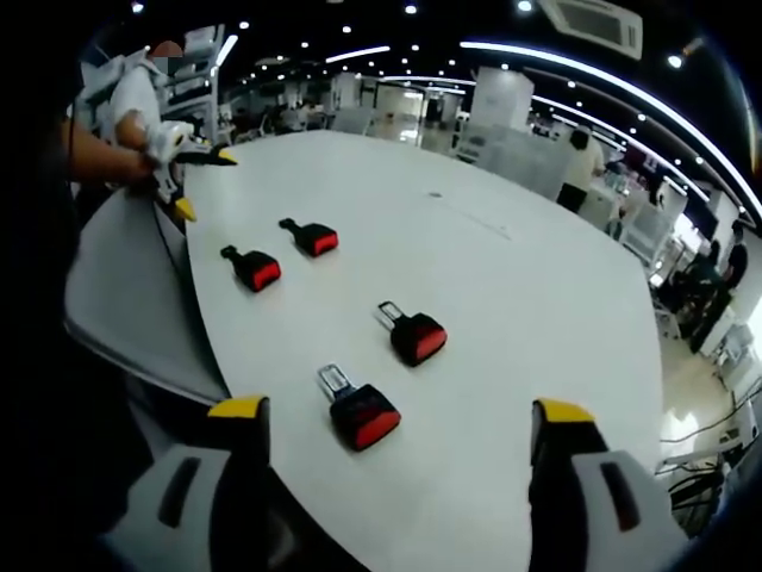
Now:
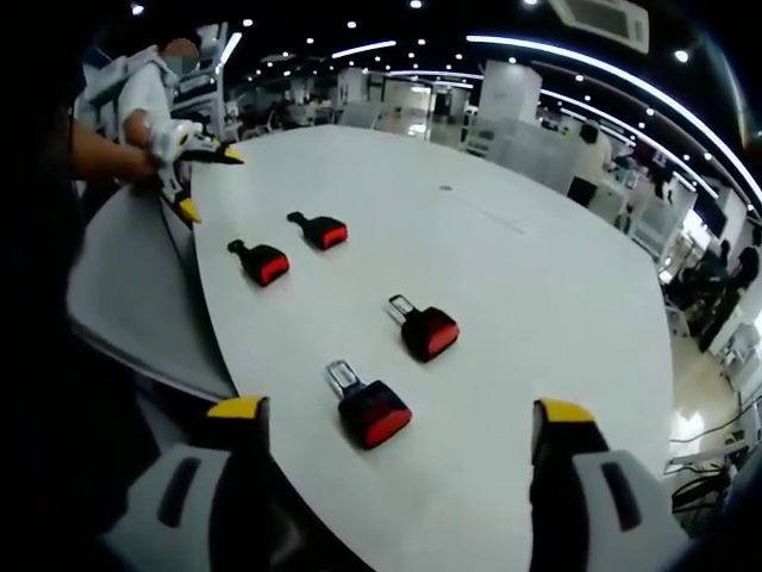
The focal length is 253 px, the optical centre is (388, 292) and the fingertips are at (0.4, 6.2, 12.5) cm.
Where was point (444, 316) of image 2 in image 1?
[432, 322]
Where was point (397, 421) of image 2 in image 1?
[386, 423]
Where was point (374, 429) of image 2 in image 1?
[364, 431]
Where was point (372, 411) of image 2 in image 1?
[362, 414]
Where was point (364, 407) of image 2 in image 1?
[355, 409]
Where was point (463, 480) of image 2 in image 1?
[453, 481]
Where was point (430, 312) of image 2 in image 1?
[418, 318]
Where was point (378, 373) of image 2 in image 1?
[367, 377]
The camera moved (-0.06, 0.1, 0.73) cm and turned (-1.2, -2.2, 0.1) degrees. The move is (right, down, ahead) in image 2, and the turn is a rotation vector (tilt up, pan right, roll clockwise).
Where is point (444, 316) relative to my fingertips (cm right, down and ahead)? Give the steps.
Match in image 1: (432, 322)
Lens distortion: small
Corrected for the turn = (432, 322) rotated by (1.2, 2.2, -0.1) degrees = (442, 317)
Shift in x = 442 - 444 = -2 px, too small to triangulate
Depth by eye ≈ 26.6 cm
Right of the camera = (x - centre x) × depth / focal length = (444 - 388) × 26.6 / 253 = 5.9 cm
Down from the camera = (y - centre y) × depth / focal length = (316 - 292) × 26.6 / 253 = 2.5 cm
From the fingertips = (right, down, depth) - fingertips = (5.9, 2.5, 26.6) - (0.4, 6.2, 12.5) = (5.5, -3.7, 14.1) cm
Between the fingers? no
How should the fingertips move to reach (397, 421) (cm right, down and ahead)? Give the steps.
Match in image 1: (386, 423)
Lens distortion: small
Corrected for the turn = (386, 423) rotated by (1.2, 2.2, -0.1) degrees = (396, 416)
Shift in y = 416 - 421 = -5 px, too small to triangulate
Depth by eye ≈ 18.9 cm
Right of the camera ≈ 0.7 cm
Down from the camera ≈ 10.6 cm
From the fingertips = (right, down, depth) - fingertips = (0.7, 10.6, 18.9) - (0.4, 6.2, 12.5) = (0.3, 4.4, 6.4) cm
Between the fingers? no
